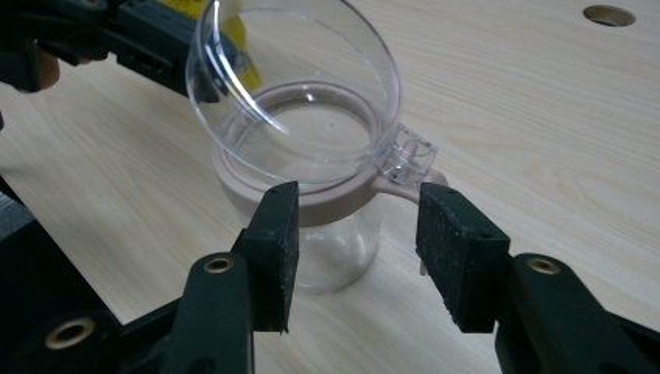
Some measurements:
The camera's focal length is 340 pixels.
Q1. If I'm looking through this camera, how far away is the hinge at x=405, y=156? [m] Reply in plain English.
A1. The depth of the hinge at x=405, y=156 is 0.133 m.

Q2. Out of the pinkish-beige collar at x=327, y=204 and the spot at x=340, y=345, which is closer in? Reply in plain English.
A2. Checking the pinkish-beige collar at x=327, y=204 against the spot at x=340, y=345, the one with less depth is the pinkish-beige collar at x=327, y=204.

Q3. how much further is the spot at x=133, y=201 than the spot at x=125, y=45 from the cam
[m] Reply in plain English.
A3. Relative to the spot at x=125, y=45, the spot at x=133, y=201 is further back by 0.130 m.

Q4. how far the spot at x=42, y=239 from the hinge at x=405, y=156
[m] Reply in plain English.
A4. Straight-line distance, the spot at x=42, y=239 to the hinge at x=405, y=156: 0.258 m.

Q5. Tell me the distance from the viewpoint to the spot at x=190, y=211. [m] Reply in plain English.
A5. The depth of the spot at x=190, y=211 is 0.241 m.

Q6. Depth estimate for the spot at x=190, y=290, please. [m] Reply in plain English.
A6. Along the camera's viewing axis, the spot at x=190, y=290 is 0.063 m out.

